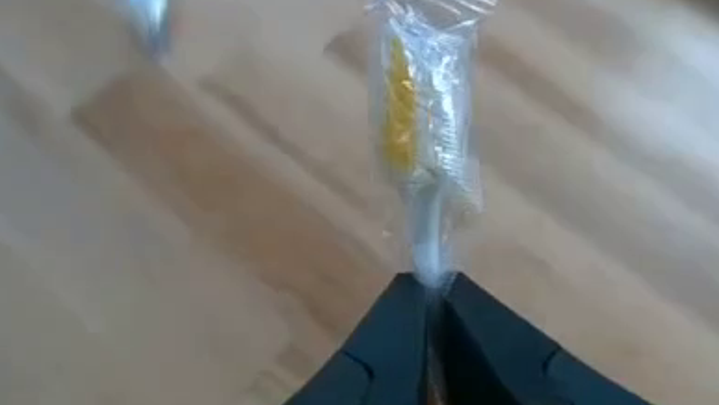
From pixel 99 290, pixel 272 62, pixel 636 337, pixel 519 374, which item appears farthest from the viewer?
pixel 272 62

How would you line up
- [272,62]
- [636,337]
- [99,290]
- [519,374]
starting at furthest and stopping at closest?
[272,62] → [636,337] → [99,290] → [519,374]

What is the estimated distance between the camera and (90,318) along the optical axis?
0.598 feet

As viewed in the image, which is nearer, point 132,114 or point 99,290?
point 99,290

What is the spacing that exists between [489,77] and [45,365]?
194 mm

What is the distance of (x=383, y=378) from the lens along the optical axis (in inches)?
2.64

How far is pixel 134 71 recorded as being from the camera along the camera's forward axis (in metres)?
0.228

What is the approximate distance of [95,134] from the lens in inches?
8.35

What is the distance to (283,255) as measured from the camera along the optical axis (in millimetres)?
202

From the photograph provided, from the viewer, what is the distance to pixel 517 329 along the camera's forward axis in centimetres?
8.0

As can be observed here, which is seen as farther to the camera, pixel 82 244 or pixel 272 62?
pixel 272 62

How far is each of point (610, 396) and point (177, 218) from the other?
16.5cm

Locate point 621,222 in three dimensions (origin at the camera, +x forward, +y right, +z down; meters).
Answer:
(0.231, 0.102, 0.008)

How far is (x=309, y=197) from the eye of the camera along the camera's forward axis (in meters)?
0.214

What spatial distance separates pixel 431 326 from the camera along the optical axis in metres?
0.086

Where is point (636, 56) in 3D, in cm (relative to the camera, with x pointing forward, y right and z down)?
(27.8, 13.1, -6.9)

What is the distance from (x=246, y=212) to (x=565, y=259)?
0.381ft

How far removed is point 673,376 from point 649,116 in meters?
0.115

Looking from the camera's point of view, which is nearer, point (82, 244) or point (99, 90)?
point (82, 244)

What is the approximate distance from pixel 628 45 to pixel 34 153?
256mm

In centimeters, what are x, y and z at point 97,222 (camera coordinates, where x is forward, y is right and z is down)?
(19.7, -8.5, 0.6)

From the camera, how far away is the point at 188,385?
0.583ft

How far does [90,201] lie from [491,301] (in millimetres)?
155
